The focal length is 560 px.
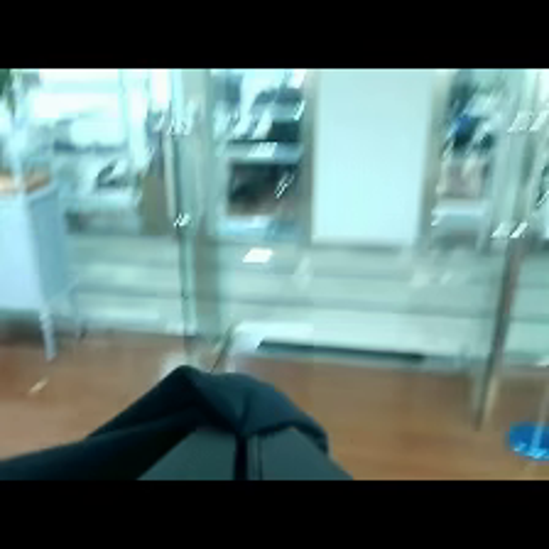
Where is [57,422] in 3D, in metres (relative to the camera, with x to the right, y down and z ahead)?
(-0.704, 0.458, 2.195)

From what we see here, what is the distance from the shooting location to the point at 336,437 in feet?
6.64

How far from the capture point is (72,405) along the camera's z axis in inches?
90.92

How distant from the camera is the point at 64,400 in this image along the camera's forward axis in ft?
7.68

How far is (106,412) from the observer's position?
225.0 centimetres

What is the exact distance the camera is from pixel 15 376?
99.72 inches

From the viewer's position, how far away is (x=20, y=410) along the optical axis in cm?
227.8

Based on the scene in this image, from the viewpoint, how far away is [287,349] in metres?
2.59

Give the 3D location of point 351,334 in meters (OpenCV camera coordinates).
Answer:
(0.505, 0.129, 2.495)

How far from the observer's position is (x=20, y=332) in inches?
111.45

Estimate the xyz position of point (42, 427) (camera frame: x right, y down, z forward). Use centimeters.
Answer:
(-75.2, 47.1, 216.8)

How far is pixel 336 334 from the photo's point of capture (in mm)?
2515
